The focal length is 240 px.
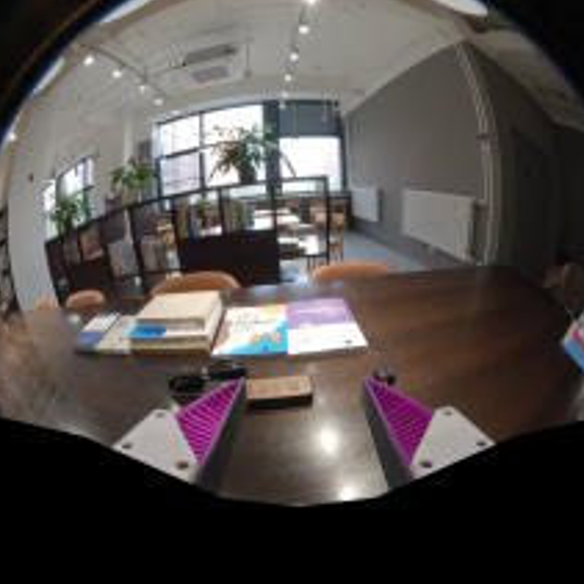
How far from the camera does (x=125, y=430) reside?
34.4 centimetres

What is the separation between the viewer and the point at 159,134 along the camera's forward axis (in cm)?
483.6

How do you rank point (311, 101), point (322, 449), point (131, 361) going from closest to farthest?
point (322, 449) < point (131, 361) < point (311, 101)

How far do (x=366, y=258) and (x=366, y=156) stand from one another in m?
2.424

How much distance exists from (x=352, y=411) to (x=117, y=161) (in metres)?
7.040

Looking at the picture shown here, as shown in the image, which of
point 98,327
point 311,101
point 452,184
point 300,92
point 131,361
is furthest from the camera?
point 311,101

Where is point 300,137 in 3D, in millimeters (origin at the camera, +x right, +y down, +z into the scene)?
(185, -3959, 5285)

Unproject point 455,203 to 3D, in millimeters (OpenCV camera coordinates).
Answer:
(1852, -1002, 2153)

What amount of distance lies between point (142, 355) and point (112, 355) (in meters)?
0.128

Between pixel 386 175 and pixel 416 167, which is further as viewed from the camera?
pixel 386 175

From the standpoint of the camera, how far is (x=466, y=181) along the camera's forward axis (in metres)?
1.957

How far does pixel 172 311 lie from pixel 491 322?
38.92 inches

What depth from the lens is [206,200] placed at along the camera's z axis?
5169 mm

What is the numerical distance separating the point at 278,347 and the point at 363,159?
5.240 metres

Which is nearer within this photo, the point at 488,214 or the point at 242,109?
the point at 488,214

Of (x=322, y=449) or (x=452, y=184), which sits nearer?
(x=322, y=449)

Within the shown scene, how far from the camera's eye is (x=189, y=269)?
5.783 feet

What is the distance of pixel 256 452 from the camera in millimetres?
339

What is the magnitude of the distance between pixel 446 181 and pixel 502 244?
1154 mm

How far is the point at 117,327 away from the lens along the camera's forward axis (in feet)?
2.270

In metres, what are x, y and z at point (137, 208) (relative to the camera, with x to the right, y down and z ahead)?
(-1.291, -0.677, 1.614)

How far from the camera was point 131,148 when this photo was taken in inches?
177.84

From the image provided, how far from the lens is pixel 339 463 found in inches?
12.15
